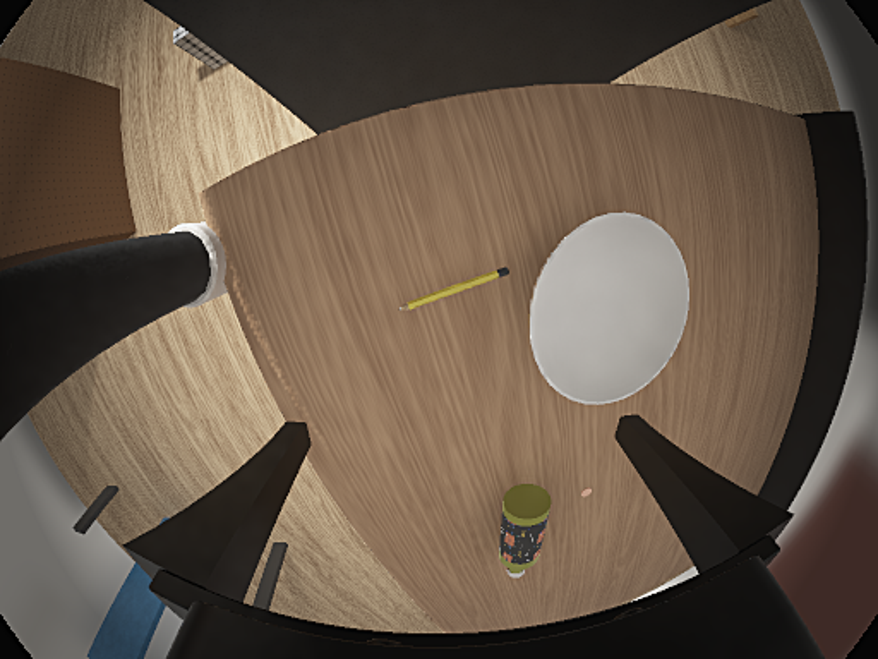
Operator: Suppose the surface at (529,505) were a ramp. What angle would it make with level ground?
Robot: approx. 90°
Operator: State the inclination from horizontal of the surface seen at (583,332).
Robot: approx. 3°
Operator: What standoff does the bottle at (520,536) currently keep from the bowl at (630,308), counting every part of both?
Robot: approx. 158 mm
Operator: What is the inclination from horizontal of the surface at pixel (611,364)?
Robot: approx. 44°
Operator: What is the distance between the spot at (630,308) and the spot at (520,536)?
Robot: approx. 315 mm
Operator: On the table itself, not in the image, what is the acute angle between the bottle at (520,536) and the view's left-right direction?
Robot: approx. 85°
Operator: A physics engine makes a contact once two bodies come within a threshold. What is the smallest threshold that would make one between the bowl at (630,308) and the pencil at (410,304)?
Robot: approx. 32 mm
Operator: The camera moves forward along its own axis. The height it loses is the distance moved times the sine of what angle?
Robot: approx. 71°
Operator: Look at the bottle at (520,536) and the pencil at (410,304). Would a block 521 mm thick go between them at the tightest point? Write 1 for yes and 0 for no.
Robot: 0
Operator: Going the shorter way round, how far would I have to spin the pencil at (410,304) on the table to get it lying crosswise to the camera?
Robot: approx. 20°
